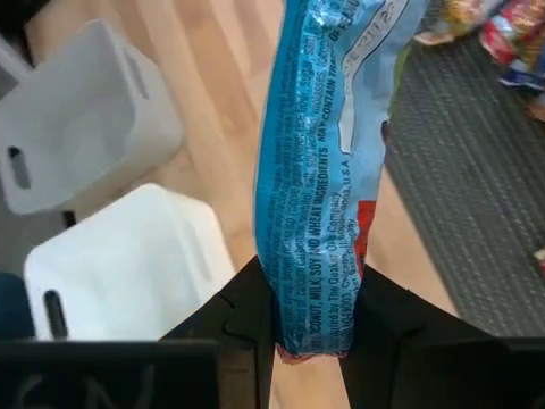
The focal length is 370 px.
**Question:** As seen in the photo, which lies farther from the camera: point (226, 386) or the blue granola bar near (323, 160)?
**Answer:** blue granola bar near (323, 160)

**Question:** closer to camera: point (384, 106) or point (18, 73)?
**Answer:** point (384, 106)

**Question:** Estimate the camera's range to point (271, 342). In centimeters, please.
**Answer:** 8.3

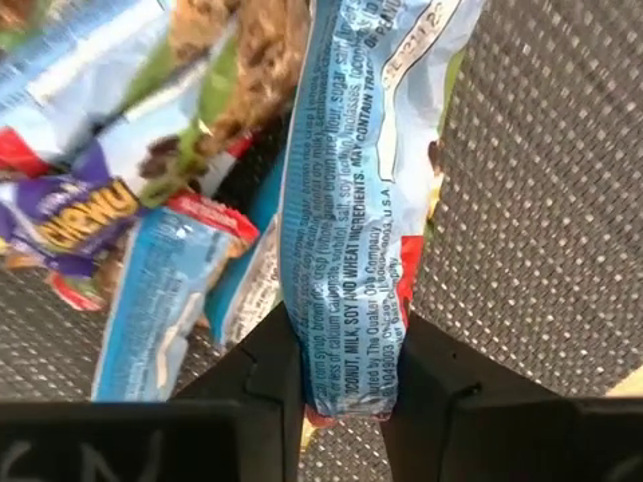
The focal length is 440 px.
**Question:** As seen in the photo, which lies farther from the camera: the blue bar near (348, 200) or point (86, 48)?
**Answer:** point (86, 48)

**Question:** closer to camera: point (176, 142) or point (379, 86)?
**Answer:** point (379, 86)

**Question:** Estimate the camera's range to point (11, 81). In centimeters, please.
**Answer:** 11.7

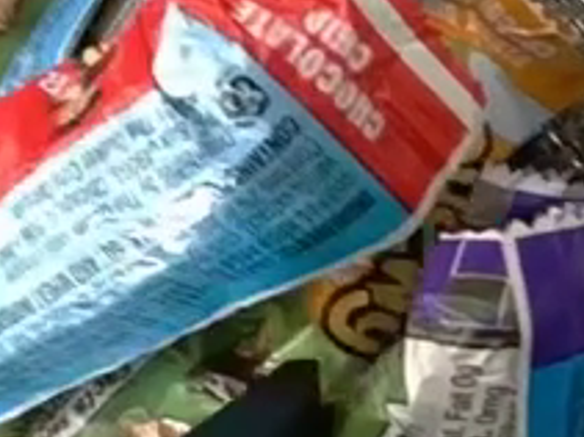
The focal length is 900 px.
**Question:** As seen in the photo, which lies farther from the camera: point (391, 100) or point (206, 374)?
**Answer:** point (206, 374)

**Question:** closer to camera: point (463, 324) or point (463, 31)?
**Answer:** point (463, 324)

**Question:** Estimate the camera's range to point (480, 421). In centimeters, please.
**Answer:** 8.2

